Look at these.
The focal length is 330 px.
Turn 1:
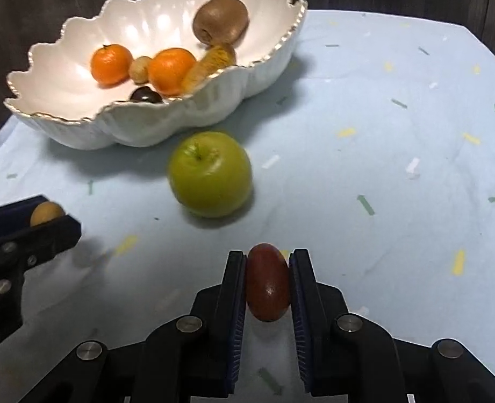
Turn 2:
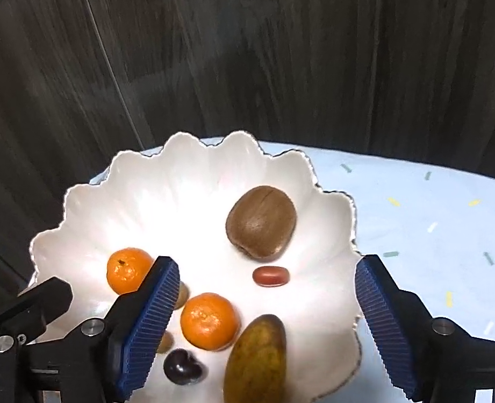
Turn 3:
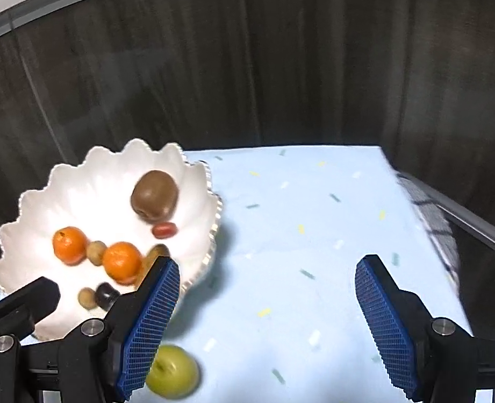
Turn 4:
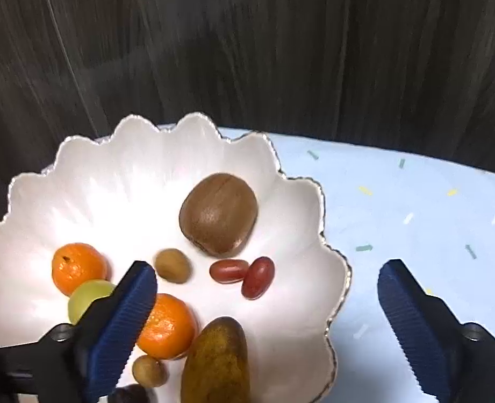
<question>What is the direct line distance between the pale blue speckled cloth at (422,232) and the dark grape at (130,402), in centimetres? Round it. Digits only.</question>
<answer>27</answer>
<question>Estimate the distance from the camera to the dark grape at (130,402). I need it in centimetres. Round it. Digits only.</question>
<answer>17</answer>
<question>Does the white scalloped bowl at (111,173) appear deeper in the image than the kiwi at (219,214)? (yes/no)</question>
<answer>Yes</answer>
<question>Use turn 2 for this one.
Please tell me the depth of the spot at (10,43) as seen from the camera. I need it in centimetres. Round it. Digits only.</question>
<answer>31</answer>
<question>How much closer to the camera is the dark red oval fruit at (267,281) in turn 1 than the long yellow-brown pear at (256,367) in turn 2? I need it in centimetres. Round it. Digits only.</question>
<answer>8</answer>
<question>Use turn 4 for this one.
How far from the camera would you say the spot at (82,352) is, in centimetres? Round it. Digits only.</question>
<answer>7</answer>
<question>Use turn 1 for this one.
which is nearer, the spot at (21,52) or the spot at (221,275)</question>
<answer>spot at (221,275)</answer>
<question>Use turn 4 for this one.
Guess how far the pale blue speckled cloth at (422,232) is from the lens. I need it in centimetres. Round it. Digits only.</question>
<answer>26</answer>
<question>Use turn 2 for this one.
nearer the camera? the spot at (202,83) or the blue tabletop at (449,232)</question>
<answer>blue tabletop at (449,232)</answer>
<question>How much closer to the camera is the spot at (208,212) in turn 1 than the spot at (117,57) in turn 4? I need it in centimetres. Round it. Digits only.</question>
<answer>20</answer>
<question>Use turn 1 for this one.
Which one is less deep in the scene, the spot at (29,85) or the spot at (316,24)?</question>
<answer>spot at (29,85)</answer>
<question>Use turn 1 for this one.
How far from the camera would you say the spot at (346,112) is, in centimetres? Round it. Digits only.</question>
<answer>24</answer>
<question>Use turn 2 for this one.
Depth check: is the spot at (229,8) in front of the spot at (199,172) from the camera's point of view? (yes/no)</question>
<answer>No</answer>
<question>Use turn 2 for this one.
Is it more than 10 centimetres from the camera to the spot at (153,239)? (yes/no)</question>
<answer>Yes</answer>
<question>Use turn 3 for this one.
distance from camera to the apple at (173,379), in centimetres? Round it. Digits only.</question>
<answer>23</answer>
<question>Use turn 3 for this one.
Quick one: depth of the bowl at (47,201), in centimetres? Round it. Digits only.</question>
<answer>39</answer>
